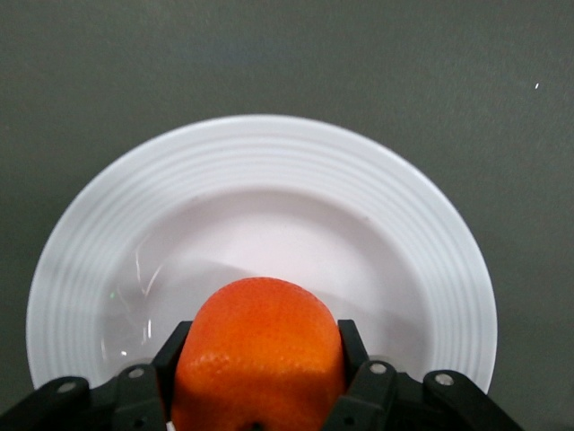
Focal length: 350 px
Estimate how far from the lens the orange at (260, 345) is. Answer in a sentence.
In this image, the depth of the orange at (260, 345) is roughly 11 centimetres.
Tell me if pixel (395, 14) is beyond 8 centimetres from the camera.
yes
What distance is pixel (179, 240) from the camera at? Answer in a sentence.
From the lens, pixel (179, 240) is about 17 centimetres away.
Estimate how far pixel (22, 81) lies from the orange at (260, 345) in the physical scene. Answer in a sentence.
The distance separating the orange at (260, 345) and pixel (22, 81) is roughly 18 centimetres.
